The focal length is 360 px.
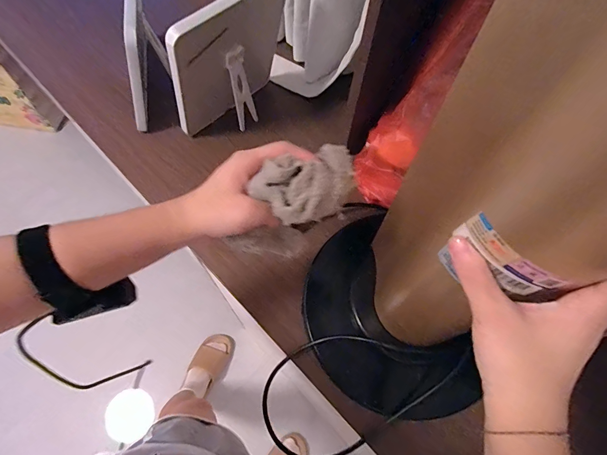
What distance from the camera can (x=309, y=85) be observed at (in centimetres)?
69.4

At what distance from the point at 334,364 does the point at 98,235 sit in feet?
1.13

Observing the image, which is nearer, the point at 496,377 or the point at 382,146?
the point at 496,377

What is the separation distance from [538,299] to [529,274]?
0.03 metres

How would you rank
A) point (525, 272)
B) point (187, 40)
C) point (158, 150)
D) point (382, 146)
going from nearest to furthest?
point (525, 272), point (187, 40), point (382, 146), point (158, 150)

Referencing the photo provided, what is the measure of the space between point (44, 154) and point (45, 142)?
0.10 metres

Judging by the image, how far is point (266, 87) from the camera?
2.291ft

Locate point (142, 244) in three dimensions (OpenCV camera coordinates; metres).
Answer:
(-0.134, 0.014, 0.300)

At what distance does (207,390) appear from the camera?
1150 mm

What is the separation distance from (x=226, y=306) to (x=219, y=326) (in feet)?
0.23

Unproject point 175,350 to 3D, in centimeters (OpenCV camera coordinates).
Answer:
(-41.8, 40.3, 118.0)

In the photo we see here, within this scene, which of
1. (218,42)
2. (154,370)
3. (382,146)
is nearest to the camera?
(218,42)

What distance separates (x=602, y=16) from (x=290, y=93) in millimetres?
591

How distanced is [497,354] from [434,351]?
246 mm

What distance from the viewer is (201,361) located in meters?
1.19

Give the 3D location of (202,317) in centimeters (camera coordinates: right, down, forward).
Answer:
(-34.0, 30.6, 122.1)

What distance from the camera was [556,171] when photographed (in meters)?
0.19

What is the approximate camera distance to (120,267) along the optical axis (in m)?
0.31

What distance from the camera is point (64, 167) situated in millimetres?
1822

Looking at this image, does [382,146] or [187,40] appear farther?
[382,146]

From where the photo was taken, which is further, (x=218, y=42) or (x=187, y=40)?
(x=218, y=42)

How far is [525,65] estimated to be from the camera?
19.2cm

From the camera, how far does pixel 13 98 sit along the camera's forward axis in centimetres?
139.3
